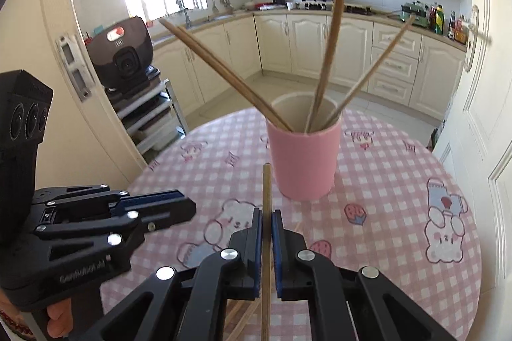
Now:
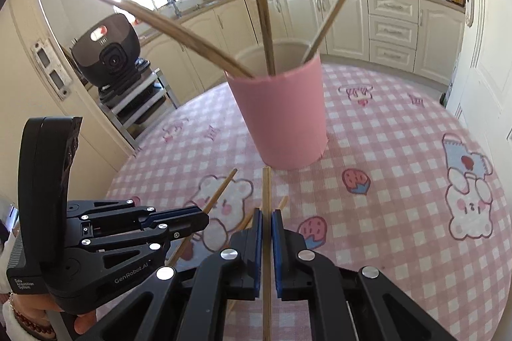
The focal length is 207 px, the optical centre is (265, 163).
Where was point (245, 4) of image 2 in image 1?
[254, 23]
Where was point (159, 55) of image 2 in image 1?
[166, 62]
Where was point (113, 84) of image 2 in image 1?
[122, 87]
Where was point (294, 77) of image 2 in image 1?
[324, 135]
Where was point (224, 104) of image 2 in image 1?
[242, 133]
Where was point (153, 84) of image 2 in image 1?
[161, 93]
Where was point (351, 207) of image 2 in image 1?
[350, 234]
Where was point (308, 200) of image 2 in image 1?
[317, 226]
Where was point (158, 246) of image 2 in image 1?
moved
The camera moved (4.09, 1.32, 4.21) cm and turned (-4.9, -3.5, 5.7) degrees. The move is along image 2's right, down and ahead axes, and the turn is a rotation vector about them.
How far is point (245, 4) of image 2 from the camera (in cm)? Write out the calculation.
Match in image 1: (254, 23)
Lens distortion: too large to triangulate
Depth: about 161.9 cm
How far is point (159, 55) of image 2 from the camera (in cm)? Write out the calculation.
Match in image 1: (166, 62)
Lens distortion: too large to triangulate
Depth: about 122.4 cm
